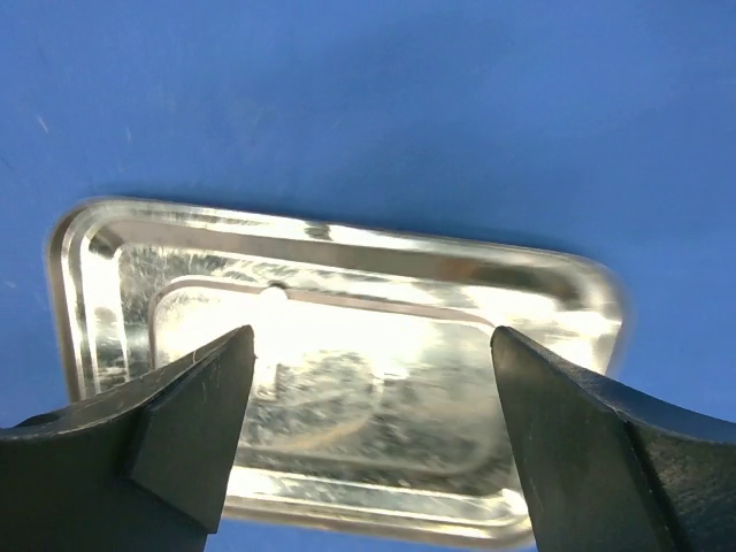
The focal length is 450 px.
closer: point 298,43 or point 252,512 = Point 298,43.
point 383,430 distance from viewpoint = 22.2cm.
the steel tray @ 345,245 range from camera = 18.8cm.
